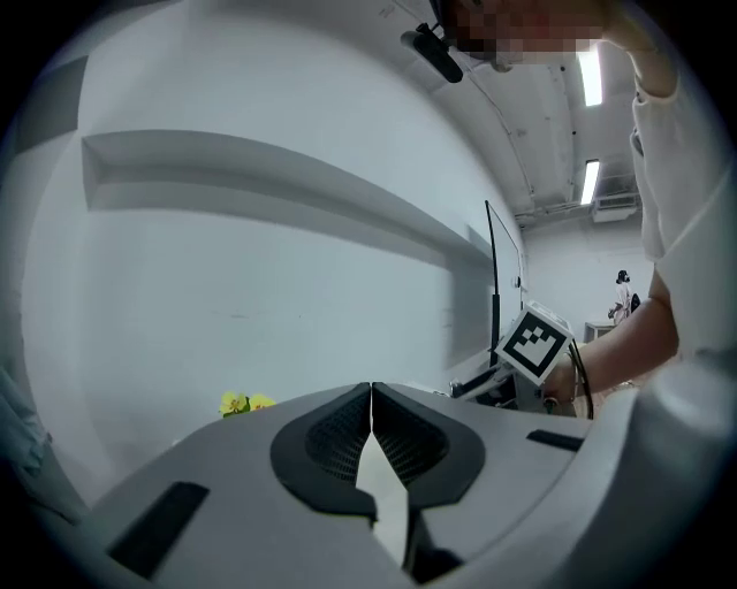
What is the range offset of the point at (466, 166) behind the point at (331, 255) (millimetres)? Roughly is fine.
716 mm
